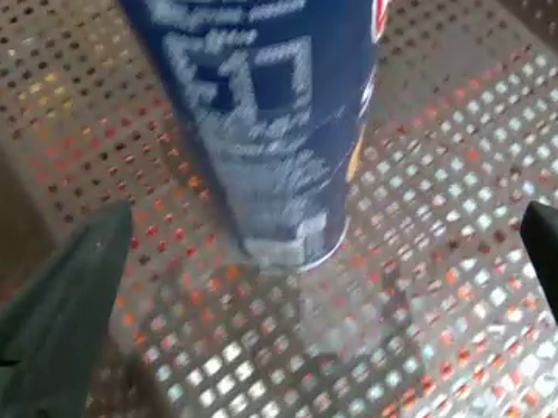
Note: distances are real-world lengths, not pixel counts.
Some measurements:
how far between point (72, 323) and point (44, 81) approx. 27.2 cm
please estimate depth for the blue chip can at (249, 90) approx. 11.6 cm
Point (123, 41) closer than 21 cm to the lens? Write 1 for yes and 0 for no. 0
